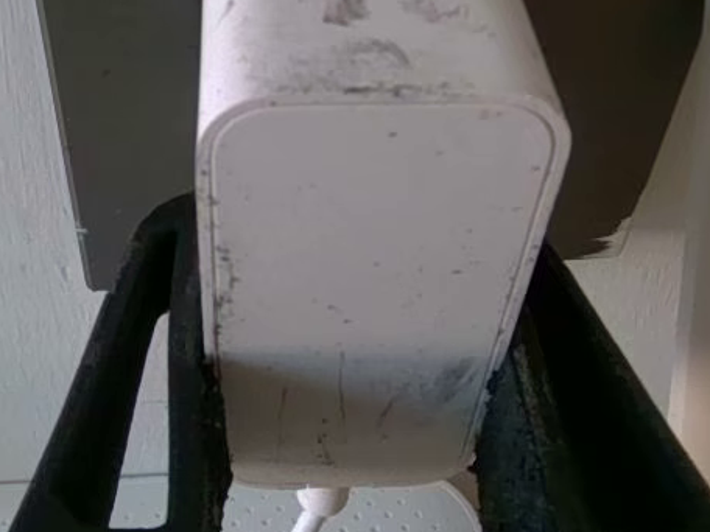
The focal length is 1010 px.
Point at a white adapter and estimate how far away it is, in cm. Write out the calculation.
Pixel: (382, 122)
Endpoints: (196, 156), (565, 156)
Span in the image = 565 - 196 = 369 px
True span ≈ 3.1 cm
Depth = focal length × true span / span in the image = 1010 × 3.1 / 369 = 8.5 cm
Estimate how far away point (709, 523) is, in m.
0.079
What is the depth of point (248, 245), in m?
0.092
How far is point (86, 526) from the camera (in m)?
0.081
